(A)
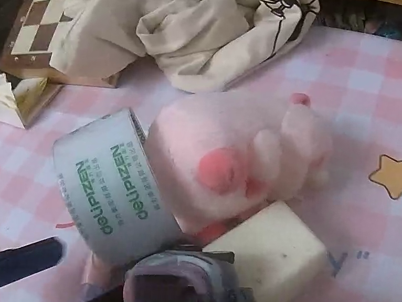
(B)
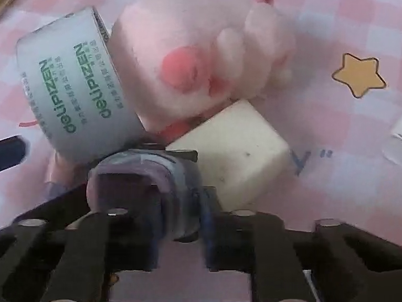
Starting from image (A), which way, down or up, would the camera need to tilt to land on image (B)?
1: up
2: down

2

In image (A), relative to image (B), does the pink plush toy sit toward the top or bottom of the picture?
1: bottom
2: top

1

